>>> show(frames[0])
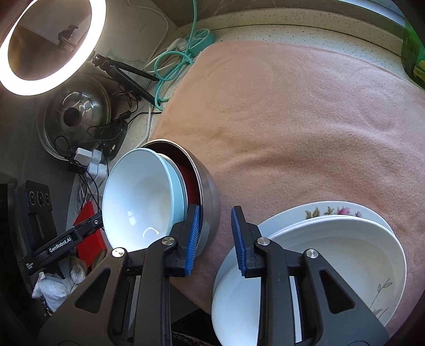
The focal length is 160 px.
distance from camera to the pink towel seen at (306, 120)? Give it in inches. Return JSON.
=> {"answer_in": 6.2}
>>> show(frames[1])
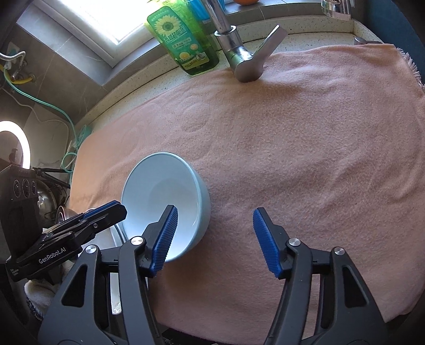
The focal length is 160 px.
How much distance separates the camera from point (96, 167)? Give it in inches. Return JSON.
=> {"answer_in": 13.1}
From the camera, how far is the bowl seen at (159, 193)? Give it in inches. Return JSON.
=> {"answer_in": 7.2}
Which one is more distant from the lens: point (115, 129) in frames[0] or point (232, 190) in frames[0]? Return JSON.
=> {"answer": "point (115, 129) in frames[0]"}
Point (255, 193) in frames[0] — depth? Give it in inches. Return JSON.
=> {"answer_in": 6.7}
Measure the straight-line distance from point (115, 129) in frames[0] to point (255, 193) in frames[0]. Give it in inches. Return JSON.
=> {"answer_in": 18.4}
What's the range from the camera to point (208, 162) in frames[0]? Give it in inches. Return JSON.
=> {"answer_in": 8.3}
